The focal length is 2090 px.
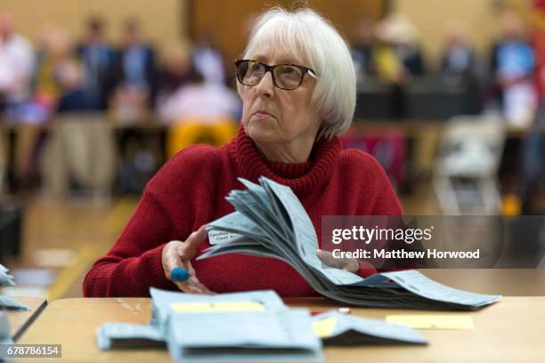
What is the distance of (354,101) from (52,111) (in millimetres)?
18384

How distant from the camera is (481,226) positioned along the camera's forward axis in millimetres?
4633

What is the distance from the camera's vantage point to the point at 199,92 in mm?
22312

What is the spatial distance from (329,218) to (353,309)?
0.22 meters

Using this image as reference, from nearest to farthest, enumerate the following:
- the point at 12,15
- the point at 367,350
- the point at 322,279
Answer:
the point at 367,350, the point at 322,279, the point at 12,15

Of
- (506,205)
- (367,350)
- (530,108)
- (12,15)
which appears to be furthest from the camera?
(12,15)

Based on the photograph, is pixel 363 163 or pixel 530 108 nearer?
pixel 363 163

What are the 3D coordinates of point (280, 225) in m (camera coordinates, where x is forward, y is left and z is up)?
(3.89, -0.01, -0.08)

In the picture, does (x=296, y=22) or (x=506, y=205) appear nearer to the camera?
(x=296, y=22)

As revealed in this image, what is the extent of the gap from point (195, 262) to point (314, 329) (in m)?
1.15

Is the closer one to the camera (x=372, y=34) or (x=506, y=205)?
(x=506, y=205)

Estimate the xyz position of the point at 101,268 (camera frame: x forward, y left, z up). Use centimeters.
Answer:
(477, 39, -20)

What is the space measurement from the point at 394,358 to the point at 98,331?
1.68ft

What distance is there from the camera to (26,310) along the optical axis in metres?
3.90

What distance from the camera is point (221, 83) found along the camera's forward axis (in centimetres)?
2462

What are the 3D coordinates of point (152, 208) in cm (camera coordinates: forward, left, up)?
(489, 28, -6)

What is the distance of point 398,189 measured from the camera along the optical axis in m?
23.6

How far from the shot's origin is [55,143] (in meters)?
22.4

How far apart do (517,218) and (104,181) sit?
733 inches

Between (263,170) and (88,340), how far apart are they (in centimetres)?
146

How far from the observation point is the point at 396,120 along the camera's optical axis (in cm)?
2370

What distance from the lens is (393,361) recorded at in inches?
128

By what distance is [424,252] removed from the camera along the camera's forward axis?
407 cm
